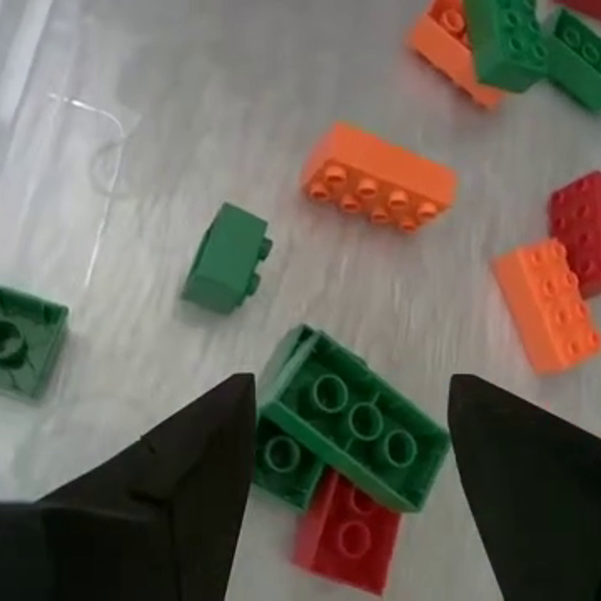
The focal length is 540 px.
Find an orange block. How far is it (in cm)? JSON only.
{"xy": [536, 277], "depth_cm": 27.2}
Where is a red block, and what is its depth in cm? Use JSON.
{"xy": [346, 533], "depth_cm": 20.0}
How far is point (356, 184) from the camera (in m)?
0.240
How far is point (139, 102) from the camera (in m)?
0.237
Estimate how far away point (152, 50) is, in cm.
24.6
